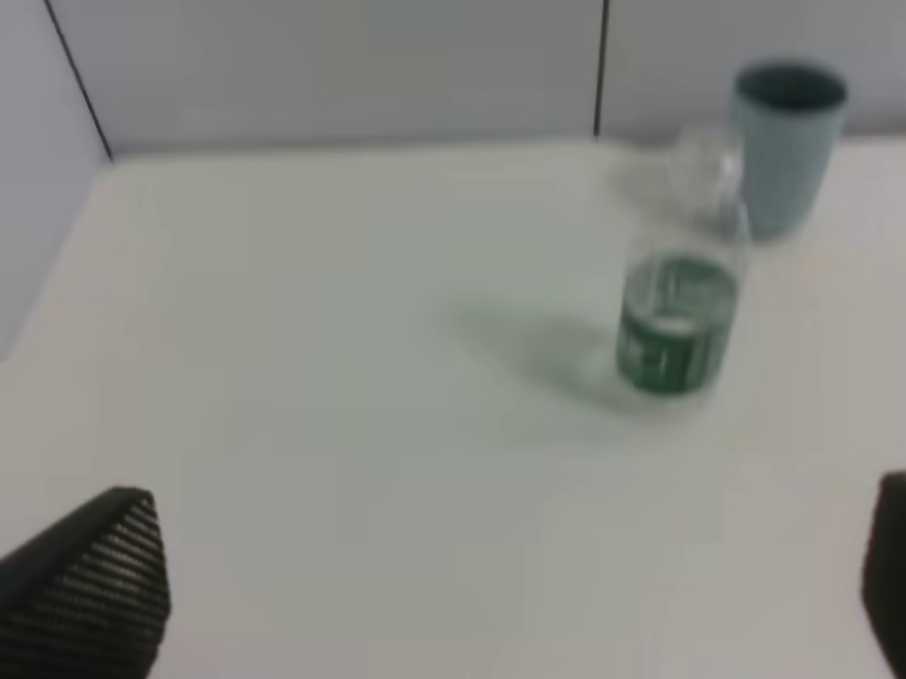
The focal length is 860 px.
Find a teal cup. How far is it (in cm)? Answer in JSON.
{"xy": [789, 137], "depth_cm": 52.8}
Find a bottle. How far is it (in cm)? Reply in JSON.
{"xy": [680, 318], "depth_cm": 40.5}
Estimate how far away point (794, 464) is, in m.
0.416
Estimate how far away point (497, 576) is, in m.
0.378
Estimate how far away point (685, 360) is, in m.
0.418
